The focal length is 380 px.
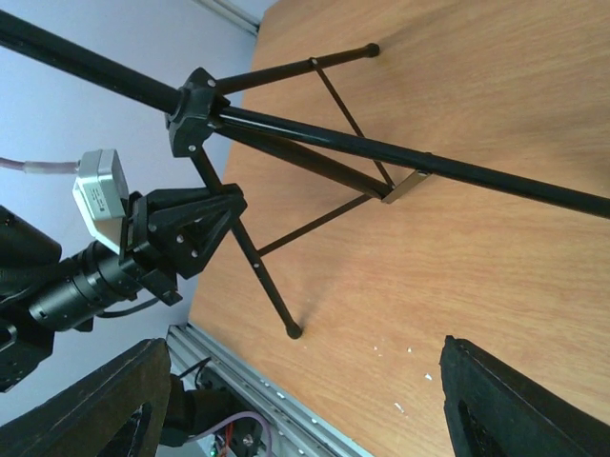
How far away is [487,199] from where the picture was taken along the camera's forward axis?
34.0 centimetres

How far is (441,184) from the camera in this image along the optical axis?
0.381 meters

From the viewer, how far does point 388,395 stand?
0.374 meters

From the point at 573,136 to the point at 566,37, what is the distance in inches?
3.65

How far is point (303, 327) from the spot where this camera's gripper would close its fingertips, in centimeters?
41.2

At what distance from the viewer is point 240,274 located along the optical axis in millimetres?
656

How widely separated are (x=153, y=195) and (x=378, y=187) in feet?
0.729

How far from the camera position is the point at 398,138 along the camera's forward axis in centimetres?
44.0

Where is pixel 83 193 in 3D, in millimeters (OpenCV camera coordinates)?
(-156, -23, 264)

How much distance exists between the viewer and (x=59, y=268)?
0.996ft

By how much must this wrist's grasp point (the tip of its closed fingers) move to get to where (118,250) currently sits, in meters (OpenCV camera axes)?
(-0.144, -0.014, 0.196)

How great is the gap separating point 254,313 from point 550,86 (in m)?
0.475

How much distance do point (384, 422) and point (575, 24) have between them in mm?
400

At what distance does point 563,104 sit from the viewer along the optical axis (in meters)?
0.306

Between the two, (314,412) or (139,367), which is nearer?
(139,367)

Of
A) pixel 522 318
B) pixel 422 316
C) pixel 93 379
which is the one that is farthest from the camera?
pixel 422 316

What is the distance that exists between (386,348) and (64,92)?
70.7cm

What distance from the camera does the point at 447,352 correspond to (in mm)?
91

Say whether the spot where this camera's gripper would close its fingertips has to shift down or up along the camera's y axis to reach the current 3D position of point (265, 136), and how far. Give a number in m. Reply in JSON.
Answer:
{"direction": "up", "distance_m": 0.102}

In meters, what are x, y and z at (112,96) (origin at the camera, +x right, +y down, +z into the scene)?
(-0.372, -0.254, 0.729)

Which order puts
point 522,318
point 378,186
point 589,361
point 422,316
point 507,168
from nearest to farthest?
point 589,361, point 522,318, point 507,168, point 422,316, point 378,186

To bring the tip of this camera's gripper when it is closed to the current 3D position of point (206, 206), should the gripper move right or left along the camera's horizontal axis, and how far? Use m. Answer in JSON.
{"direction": "left", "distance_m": 0.080}

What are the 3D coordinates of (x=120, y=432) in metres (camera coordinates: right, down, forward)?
(-0.038, 0.043, 0.077)

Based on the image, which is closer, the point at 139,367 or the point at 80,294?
the point at 139,367

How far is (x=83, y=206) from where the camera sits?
270mm

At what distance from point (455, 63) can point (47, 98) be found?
0.679 metres
